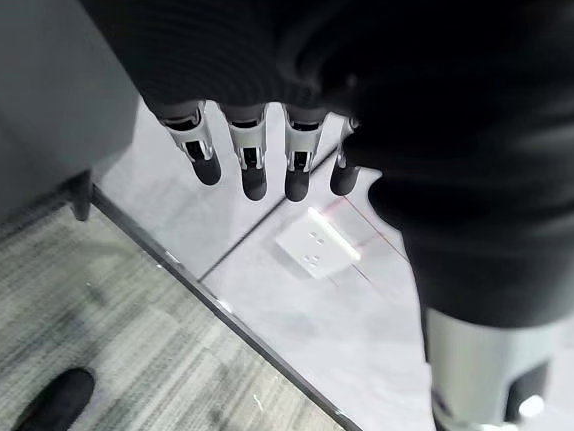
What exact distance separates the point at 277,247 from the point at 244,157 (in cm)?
33.8

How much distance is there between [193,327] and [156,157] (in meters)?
0.33

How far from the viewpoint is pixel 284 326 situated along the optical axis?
64.2 centimetres

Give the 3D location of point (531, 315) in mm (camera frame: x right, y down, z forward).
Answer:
(49, 20, 62)

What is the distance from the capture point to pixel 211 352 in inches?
23.99

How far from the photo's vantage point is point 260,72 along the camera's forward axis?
72mm

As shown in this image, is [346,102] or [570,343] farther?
[570,343]

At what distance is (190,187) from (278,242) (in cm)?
18.6

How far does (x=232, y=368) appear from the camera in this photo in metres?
0.61

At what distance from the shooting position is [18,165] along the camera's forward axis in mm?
316

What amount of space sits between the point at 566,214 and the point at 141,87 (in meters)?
0.10

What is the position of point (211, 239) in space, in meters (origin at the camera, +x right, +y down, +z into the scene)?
(-0.147, 0.048, 0.604)

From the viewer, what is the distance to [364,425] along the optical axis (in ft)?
2.34

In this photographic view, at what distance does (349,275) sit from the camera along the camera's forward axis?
1.466 ft

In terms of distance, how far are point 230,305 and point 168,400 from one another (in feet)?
0.68

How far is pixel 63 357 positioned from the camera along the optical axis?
0.51 meters

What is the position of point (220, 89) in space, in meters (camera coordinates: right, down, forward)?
(-0.016, -0.031, 0.080)

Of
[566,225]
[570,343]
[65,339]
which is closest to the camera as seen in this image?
[566,225]

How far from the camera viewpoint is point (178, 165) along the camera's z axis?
0.52 m

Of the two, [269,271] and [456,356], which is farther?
[269,271]

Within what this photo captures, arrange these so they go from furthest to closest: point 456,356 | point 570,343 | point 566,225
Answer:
point 570,343 > point 456,356 > point 566,225

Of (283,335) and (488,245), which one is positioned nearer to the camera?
(488,245)

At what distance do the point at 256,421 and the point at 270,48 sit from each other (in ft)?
2.30
